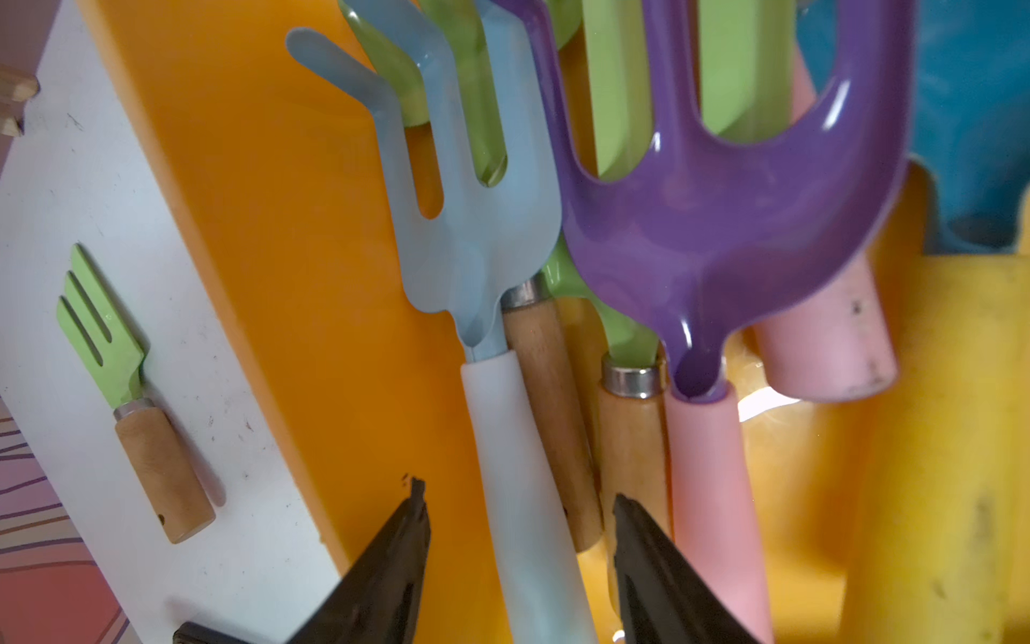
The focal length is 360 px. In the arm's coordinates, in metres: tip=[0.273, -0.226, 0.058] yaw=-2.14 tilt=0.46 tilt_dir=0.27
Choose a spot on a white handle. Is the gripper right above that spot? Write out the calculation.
White handle: pixel (519, 446)
Spot straight below the gripper: (516, 519)
Gap right in the image ~ -0.001 m
Gap up in the image ~ 0.017 m
Image right, in the arm's axes = (cos(yaw), sin(yaw)) = (cos(-2.14), sin(-2.14)) = (-0.539, -0.842)
Image up, in the arm's axes = (-sin(yaw), cos(yaw)) = (0.842, -0.539)
Move = gap right * image right + gap up * image up = -0.001 * (-0.539, -0.842) + 0.017 * (0.842, -0.539) = (0.015, -0.008) m
Goal = tip + move = (0.273, -0.226) + (0.015, -0.008) = (0.288, -0.234) m
Length of the move = sqrt(0.015**2 + (-0.008)**2) = 0.017 m
Lined up (within 0.02 m)? 0.017 < 0.02, so yes
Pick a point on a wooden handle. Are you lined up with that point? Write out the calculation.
Wooden handle: pixel (166, 473)
Spot straight below the gripper: (516, 519)
Gap right in the image ~ -0.237 m
Gap up in the image ~ -0.057 m (as if seen from straight overhead; perspective puts the point's pixel above the landing spot)
Image right, in the arm's axes = (cos(yaw), sin(yaw)) = (cos(-2.14), sin(-2.14)) = (-0.539, -0.842)
Image up, in the arm's axes = (-sin(yaw), cos(yaw)) = (0.842, -0.539)
Move = gap right * image right + gap up * image up = -0.237 * (-0.539, -0.842) + (-0.057) * (0.842, -0.539) = (0.080, 0.230) m
Goal = tip + move = (0.273, -0.226) + (0.080, 0.230) = (0.353, 0.004) m
Length of the move = sqrt(0.080**2 + 0.230**2) = 0.244 m
Lined up (within 0.02 m)? 0.244 >= 0.02, so no
